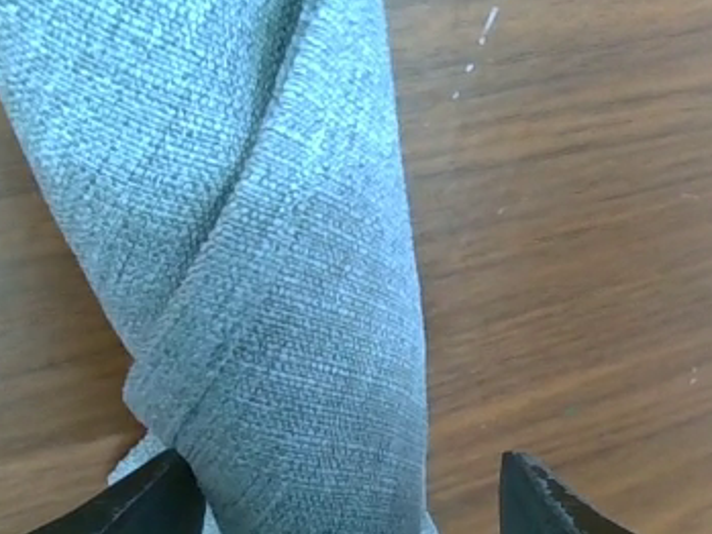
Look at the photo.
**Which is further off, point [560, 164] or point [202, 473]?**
point [560, 164]

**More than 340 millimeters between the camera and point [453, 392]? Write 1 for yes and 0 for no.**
0

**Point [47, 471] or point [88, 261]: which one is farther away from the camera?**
point [47, 471]

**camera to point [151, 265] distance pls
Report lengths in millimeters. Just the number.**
119

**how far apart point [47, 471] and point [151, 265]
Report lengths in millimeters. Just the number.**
65

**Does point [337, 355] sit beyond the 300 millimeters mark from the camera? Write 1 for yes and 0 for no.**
0

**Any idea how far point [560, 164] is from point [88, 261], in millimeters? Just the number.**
92

